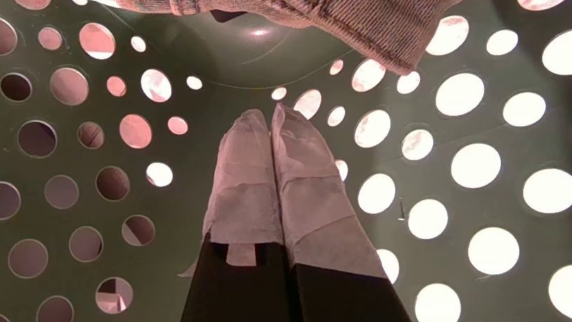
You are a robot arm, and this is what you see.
Query: Give the 3D distance separating the spot at (25, 89) and the spot at (502, 70). Roughly is fine.
Result: 189 mm
Query: Of the spot at (372, 73) and the spot at (462, 255), which has the smaller depth?
Result: the spot at (462, 255)
Query: what is the distance from camera to the spot at (160, 67) minus the distance to the spot at (380, 168)
Roughly is fine.
Result: 53 mm
Query: Range to the spot at (25, 89)? Roughly is fine.
Result: 182 mm
Query: Say the depth of the spot at (77, 249). Roughly is fine.
Result: 184 mm
Query: Find the distance between the spot at (502, 70) and the camera. Roughly is fine.
Result: 168 mm
